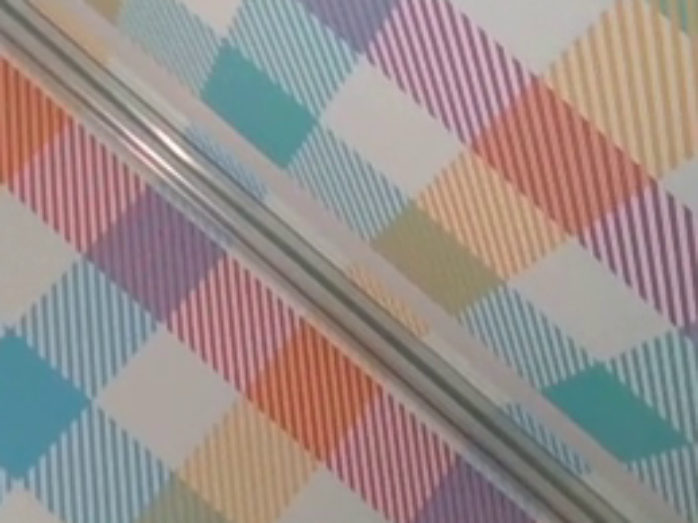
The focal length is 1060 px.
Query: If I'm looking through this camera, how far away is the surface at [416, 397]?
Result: I'd estimate 35.7 inches.
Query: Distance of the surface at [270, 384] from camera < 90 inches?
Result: Yes.
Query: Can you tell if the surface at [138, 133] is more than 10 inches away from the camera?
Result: Yes.
